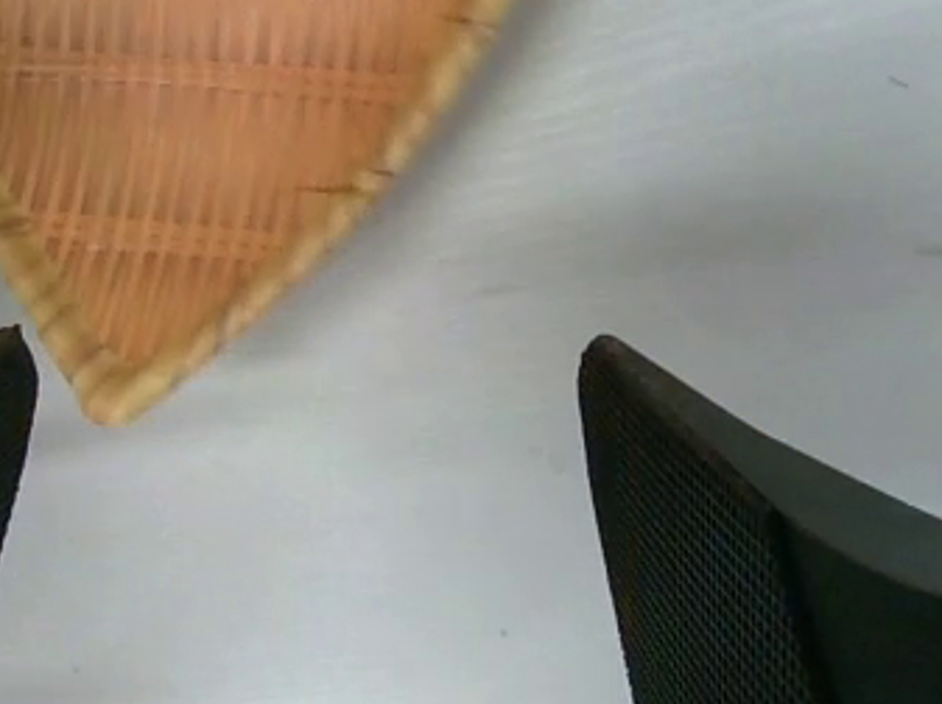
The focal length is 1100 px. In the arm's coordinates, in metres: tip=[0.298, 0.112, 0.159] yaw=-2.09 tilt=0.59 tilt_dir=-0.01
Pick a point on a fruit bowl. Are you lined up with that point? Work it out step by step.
Fruit bowl: pixel (160, 146)
Where the gripper would land: (507, 97)
Offset right in the picture ≈ -0.085 m
Offset up in the picture ≈ -0.014 m
Picture right, in the arm's axes = (cos(yaw), sin(yaw)) = (cos(-2.09), sin(-2.09)) = (-0.496, -0.868)
Picture up, in the arm's axes = (-sin(yaw), cos(yaw)) = (0.868, -0.496)
Move = offset right * picture right + offset up * picture up = -0.085 * (-0.496, -0.868) + (-0.014) * (0.868, -0.496) = (0.030, 0.081) m
Target = tip + move = (0.298, 0.112) + (0.030, 0.081) = (0.328, 0.193) m
Distance to move = sqrt(0.030^2 + 0.081^2) = 0.086 m
Lined up (within 0.02 m)? 0.086 >= 0.02, so no
